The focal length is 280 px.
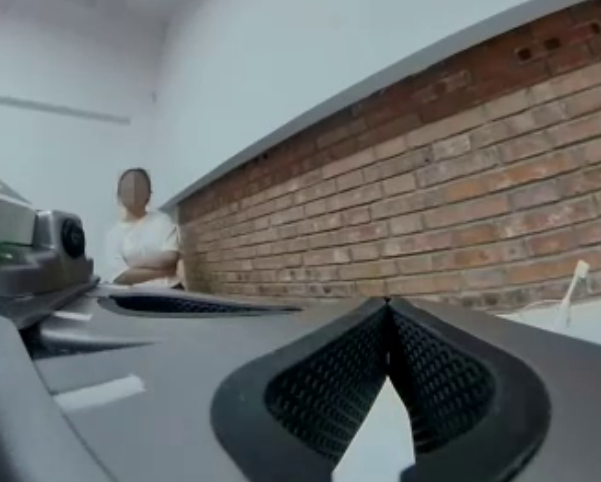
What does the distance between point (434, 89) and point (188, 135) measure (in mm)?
1388

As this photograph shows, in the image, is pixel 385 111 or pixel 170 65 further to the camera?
pixel 170 65

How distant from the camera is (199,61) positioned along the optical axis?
56.51 inches

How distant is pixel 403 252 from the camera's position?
76.1 centimetres

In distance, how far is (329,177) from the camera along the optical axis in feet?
3.083

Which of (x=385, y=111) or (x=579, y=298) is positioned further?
(x=385, y=111)

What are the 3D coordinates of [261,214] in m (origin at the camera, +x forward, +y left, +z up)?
(1.273, 0.170, 0.113)

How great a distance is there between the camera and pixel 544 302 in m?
0.493

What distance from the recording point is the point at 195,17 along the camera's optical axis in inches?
60.38

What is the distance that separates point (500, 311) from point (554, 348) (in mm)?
665

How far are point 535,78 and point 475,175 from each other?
0.943 ft

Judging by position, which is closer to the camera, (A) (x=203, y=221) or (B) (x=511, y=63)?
(B) (x=511, y=63)

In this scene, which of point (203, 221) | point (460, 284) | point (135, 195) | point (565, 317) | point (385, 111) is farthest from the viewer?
point (203, 221)

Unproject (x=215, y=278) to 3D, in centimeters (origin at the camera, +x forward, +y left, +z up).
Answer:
(170.5, 48.2, -22.1)

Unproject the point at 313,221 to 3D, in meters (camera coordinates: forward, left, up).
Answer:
(1.024, -0.044, 0.068)

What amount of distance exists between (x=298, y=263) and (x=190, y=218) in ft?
3.735

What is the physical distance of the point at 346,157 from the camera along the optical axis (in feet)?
2.861

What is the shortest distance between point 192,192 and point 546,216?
5.631 feet

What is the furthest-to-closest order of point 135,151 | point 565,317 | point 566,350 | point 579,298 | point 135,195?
point 135,151 > point 135,195 > point 579,298 > point 565,317 > point 566,350

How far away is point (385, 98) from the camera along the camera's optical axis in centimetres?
72.7

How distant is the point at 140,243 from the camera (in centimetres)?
149.3

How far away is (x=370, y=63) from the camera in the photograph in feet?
1.948

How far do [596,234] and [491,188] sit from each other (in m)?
0.265
